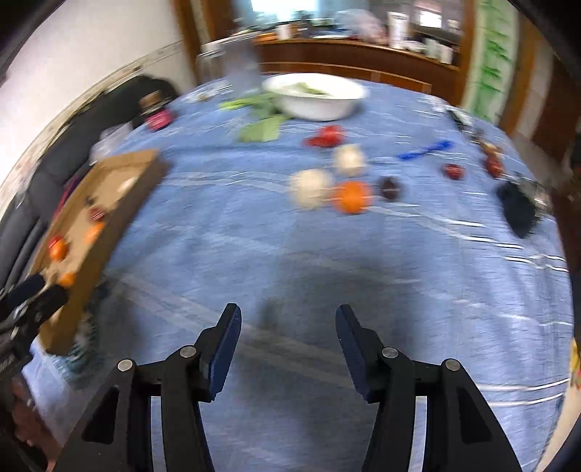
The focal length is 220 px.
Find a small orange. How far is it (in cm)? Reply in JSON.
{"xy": [352, 195], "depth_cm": 19.2}
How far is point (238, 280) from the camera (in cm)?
18.2
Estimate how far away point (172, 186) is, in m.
0.263
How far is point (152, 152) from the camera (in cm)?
25.3
